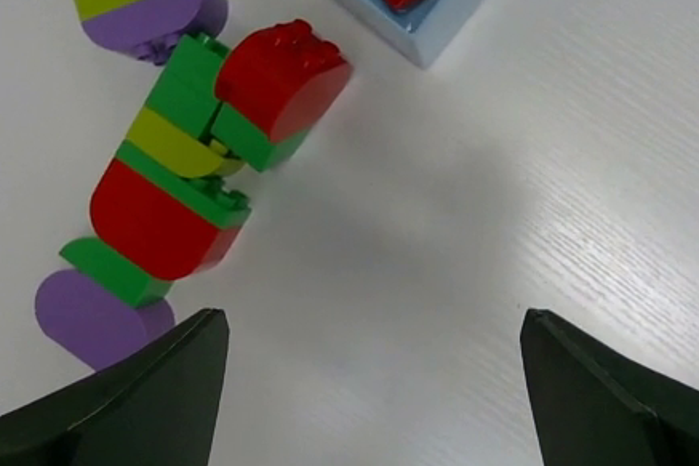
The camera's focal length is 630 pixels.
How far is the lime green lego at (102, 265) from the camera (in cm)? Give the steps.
Physical size ≈ 5.1 cm
Edge pixels: (67, 244), (159, 299)
Size in the image = √((159 - 67)² + (299 - 244)²) = 107 px
Distance from the camera = focal length · physical size / size in the image = 630 · 5.1 / 107 = 30.0 cm
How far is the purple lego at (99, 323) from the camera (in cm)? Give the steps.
Physical size ≈ 3.7 cm
Edge pixels: (86, 363), (110, 295)
Size in the image = √((110 - 86)² + (363 - 295)²) = 72 px
Distance from the camera = focal length · physical size / size in the image = 630 · 3.7 / 72 = 32.4 cm
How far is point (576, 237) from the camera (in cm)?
30.2
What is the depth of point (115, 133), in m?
0.33
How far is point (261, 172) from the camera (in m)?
0.29
